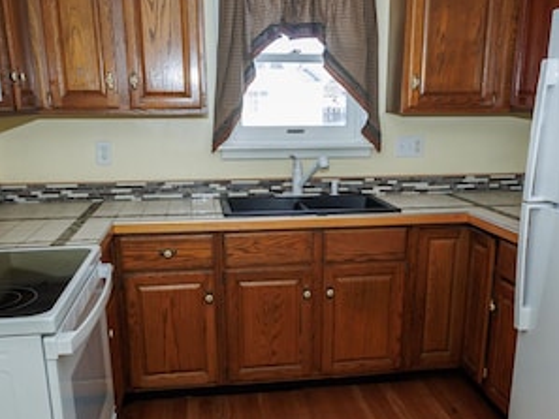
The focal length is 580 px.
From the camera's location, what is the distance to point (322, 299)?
8.78 feet

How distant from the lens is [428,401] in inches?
104

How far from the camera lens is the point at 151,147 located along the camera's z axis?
299 centimetres

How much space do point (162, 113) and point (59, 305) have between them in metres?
1.47

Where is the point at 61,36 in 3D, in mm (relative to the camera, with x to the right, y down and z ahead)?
(-924, -722, 2589)

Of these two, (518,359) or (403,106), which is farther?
(403,106)

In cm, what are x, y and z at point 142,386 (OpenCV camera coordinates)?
(-63, 82, 261)

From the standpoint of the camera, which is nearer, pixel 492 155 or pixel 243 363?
pixel 243 363

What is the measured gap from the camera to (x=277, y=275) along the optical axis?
263 centimetres

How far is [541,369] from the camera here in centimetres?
177

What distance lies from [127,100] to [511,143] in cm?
208

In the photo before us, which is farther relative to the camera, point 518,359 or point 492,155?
point 492,155

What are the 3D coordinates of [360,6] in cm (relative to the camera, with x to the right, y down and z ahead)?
(40, -97, 291)

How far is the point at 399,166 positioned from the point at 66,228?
69.3 inches

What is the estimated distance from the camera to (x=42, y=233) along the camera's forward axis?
2257mm

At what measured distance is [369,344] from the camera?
274 centimetres

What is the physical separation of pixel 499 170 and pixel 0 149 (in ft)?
8.66

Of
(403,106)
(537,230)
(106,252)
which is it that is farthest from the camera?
(403,106)

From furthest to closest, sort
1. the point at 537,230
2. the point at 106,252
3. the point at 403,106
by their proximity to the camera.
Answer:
the point at 403,106 > the point at 106,252 > the point at 537,230

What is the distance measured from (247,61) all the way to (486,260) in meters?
1.46

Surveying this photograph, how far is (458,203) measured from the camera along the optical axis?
2.87 metres

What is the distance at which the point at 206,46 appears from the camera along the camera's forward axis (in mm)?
2911

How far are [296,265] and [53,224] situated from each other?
3.44 ft
